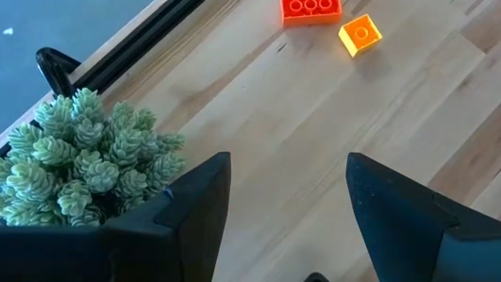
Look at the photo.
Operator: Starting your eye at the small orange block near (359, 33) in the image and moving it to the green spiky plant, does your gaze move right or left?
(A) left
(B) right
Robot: A
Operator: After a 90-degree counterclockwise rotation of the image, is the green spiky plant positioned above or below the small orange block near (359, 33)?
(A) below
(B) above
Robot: A
